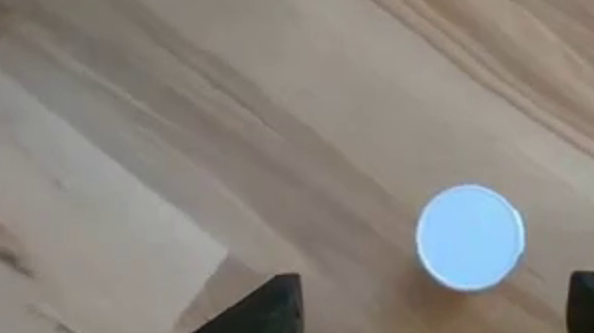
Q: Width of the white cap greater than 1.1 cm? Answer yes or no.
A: yes
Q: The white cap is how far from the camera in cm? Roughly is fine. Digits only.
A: 16
